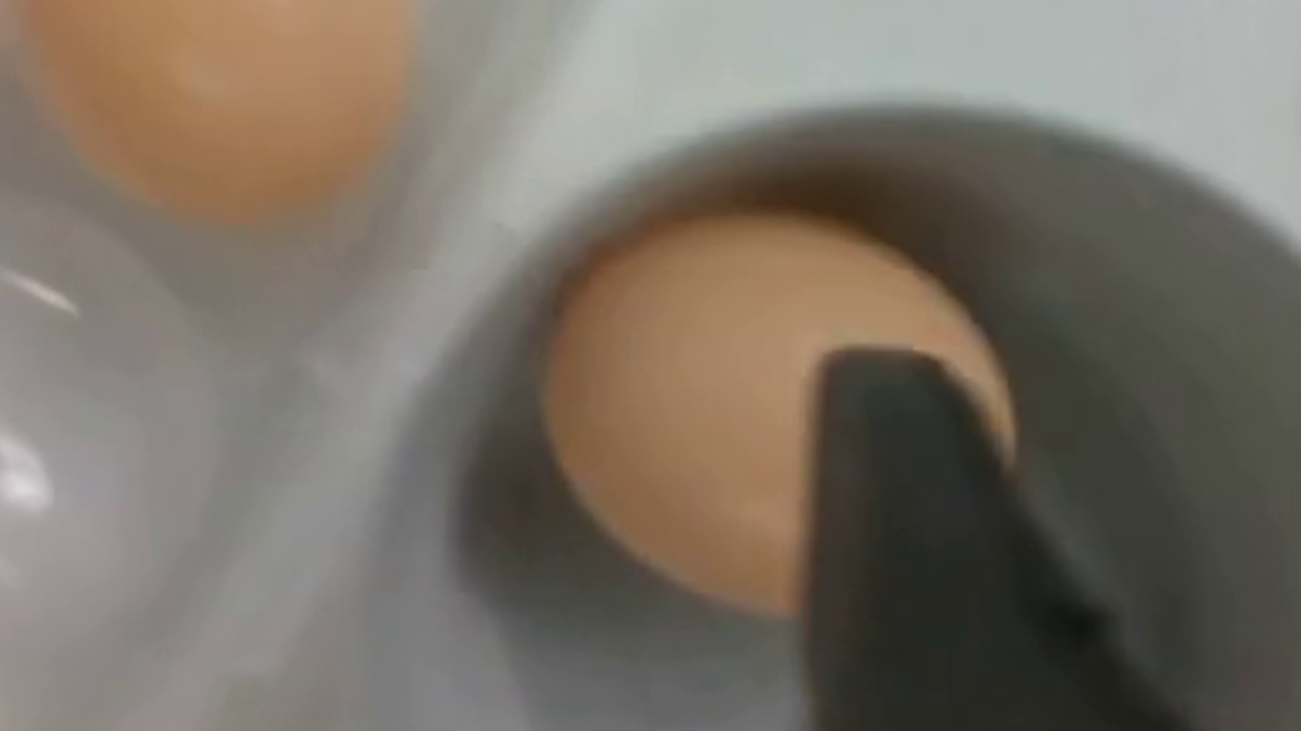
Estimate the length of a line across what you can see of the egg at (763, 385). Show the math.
Physical size ≈ 4.8 cm
Edge pixels: (592, 510), (919, 273)
Size in pixels = √((919 − 592)² + (510 − 273)²) = 404 px
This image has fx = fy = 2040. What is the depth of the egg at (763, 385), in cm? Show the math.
Depth = focal length × physical size ÷ size in pixels = 2040 × 4.8 ÷ 404 = 24.2 cm
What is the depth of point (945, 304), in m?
0.244
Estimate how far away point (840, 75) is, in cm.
25.9
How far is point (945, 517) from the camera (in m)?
0.091
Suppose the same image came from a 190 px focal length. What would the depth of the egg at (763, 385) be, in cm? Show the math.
Depth = focal length × physical size ÷ size in pixels = 190 × 4.8 ÷ 404 = 2.3 cm
